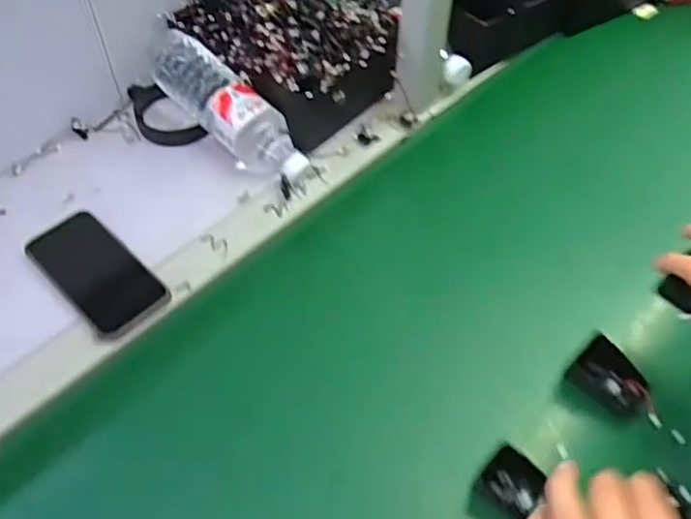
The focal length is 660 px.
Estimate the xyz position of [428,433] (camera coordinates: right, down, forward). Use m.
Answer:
(0.101, 0.211, 0.802)

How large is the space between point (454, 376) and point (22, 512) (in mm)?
492

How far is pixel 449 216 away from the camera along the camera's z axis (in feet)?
2.778

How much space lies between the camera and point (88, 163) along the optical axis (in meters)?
0.770

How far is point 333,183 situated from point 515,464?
0.362 m

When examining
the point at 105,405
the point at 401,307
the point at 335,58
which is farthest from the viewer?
the point at 401,307

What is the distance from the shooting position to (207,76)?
2.437 feet

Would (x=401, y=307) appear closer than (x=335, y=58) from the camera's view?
No

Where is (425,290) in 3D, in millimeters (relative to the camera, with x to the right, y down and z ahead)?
(100, 39, 827)

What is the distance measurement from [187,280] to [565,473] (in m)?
0.413

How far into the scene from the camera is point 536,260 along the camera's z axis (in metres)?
0.860

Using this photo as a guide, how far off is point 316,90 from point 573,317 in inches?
17.32

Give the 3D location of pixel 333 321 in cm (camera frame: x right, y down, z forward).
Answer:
(-1.4, 7.3, 76.7)

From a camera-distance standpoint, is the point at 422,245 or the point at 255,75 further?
the point at 422,245

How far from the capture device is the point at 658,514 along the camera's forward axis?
13.28 inches

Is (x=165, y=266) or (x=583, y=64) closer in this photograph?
(x=165, y=266)

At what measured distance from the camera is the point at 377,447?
791mm

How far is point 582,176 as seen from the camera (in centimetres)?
86.3

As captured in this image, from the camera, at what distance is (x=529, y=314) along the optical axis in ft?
2.798

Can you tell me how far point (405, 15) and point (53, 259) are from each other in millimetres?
446

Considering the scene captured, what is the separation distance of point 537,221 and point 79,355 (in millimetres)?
574

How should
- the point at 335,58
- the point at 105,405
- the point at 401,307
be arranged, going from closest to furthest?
the point at 105,405
the point at 335,58
the point at 401,307

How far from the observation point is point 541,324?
0.853 metres
